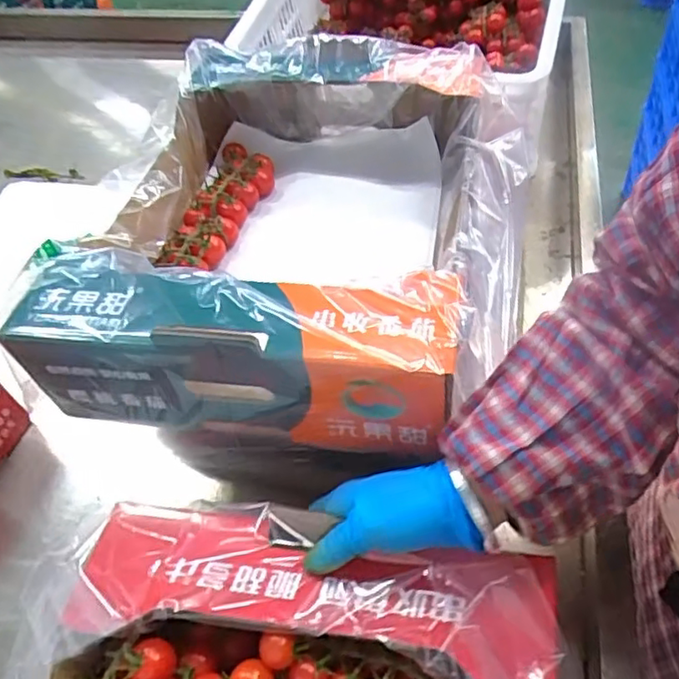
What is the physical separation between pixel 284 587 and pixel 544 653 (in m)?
0.15

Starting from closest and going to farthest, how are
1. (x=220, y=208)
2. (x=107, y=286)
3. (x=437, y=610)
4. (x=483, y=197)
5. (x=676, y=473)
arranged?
(x=676, y=473) → (x=437, y=610) → (x=107, y=286) → (x=483, y=197) → (x=220, y=208)

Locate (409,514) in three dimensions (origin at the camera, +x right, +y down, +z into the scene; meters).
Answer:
(0.040, 0.098, 0.333)

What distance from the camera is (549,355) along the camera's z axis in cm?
34.6

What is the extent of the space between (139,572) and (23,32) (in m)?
1.15

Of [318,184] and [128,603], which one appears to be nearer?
[128,603]

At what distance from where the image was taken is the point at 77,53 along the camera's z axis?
3.748 feet

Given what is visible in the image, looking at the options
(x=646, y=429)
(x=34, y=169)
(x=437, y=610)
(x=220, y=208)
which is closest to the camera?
(x=646, y=429)

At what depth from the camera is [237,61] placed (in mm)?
593

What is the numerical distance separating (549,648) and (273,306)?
0.25m

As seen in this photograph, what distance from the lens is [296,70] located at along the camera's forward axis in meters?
0.57

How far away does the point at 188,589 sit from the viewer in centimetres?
37.8

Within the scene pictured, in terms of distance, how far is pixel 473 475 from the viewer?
326 mm

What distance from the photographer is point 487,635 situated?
32.7 centimetres

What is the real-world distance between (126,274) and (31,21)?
100.8cm

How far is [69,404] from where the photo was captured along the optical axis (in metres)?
0.45

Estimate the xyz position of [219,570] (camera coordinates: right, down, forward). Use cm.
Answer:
(-7.3, 14.4, 38.5)

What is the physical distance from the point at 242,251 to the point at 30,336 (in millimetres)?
213

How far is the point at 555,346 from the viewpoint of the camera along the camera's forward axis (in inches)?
13.67

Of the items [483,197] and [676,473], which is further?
[483,197]

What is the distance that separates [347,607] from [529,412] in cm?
15.5

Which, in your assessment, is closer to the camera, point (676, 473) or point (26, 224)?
point (676, 473)

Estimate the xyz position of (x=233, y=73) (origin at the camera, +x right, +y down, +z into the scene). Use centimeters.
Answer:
(-10.2, -26.0, 58.4)
